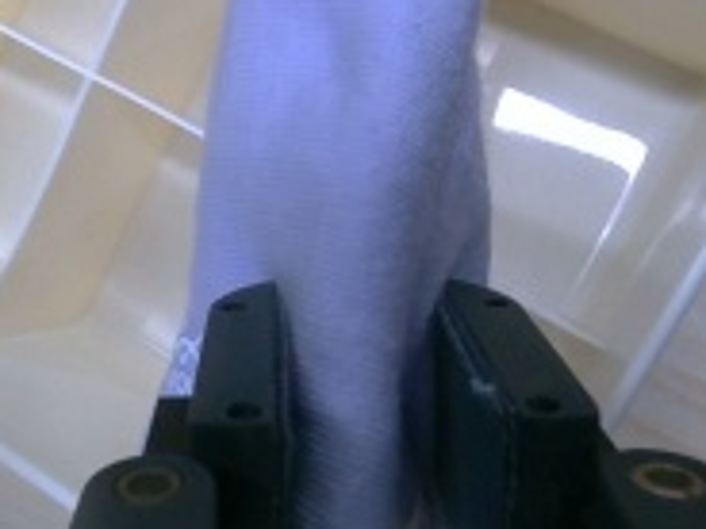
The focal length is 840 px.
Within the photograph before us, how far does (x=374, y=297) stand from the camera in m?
0.091

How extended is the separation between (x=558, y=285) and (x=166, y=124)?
104mm

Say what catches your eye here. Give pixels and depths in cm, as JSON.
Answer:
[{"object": "rolled purple cloth", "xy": [343, 170], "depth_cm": 9.2}]

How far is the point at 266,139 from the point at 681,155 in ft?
0.402

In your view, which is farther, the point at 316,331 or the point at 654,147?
the point at 654,147

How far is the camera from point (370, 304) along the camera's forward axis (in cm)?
9.1

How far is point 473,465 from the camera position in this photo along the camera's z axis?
0.082 m

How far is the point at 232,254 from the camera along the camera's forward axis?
0.105 metres

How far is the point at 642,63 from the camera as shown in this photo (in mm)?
194

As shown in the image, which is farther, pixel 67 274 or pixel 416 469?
pixel 67 274

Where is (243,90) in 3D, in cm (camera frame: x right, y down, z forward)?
(-1.3, -2.1, 10.1)

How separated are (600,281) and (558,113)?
4.0cm

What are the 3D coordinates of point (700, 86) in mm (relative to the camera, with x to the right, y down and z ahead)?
(75, -39, 191)

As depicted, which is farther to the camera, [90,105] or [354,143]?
[90,105]

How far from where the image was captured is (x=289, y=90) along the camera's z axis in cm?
9.7

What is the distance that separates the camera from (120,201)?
20.6 centimetres

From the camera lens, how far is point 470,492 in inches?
3.28

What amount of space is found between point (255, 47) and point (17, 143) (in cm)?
15.0
